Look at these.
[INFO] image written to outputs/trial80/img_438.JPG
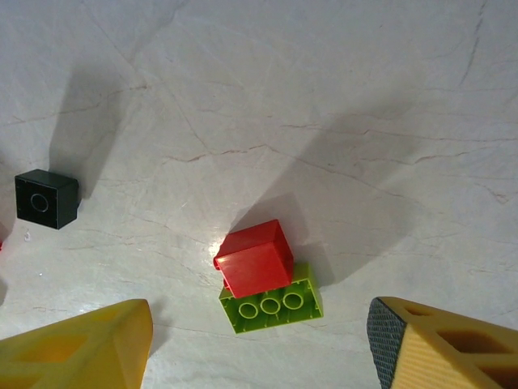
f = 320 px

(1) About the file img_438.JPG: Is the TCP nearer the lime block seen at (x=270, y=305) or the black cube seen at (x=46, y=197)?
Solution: lime block
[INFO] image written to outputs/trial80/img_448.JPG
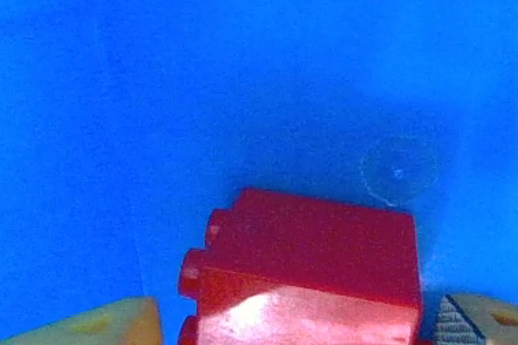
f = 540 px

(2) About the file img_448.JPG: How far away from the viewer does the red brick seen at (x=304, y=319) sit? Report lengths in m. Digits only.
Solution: 0.09
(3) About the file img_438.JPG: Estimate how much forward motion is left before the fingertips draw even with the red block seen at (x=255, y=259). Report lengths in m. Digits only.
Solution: 0.09
